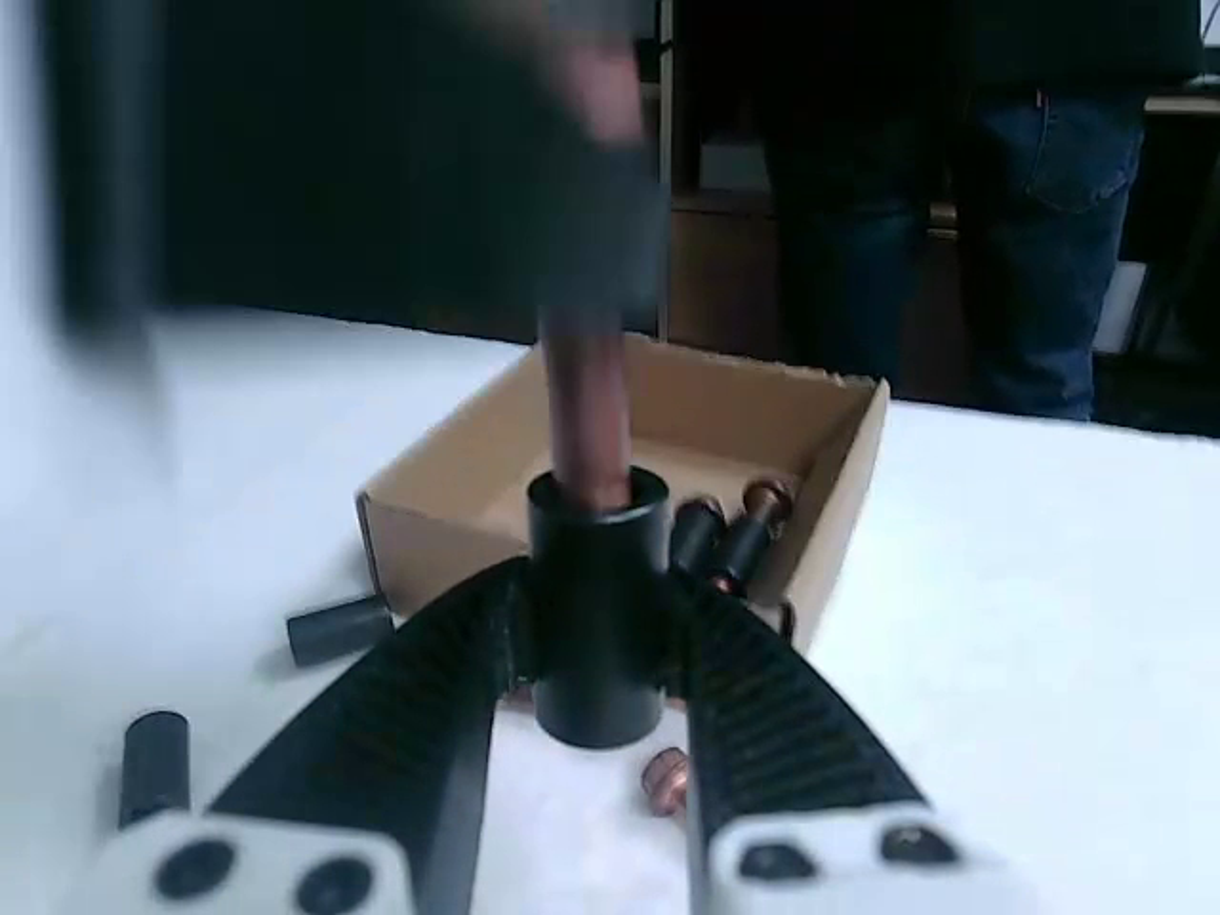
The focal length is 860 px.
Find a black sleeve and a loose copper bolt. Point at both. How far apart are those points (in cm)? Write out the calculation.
Black sleeve: at (601, 609), depth ~ 12.3 cm
Loose copper bolt: at (668, 776), depth ~ 24.0 cm
Difference across the image ~ 6.9 cm
Depth difference = 24.0 - 12.3 = 11.7 cm
Straight-line distance = sqrt(difference across the image**2 + depth difference**2) = sqrt(6.9**2 + 11.7**2) = 13.6 cm
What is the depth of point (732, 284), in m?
1.103
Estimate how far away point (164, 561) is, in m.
0.349
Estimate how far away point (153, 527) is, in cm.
36.9
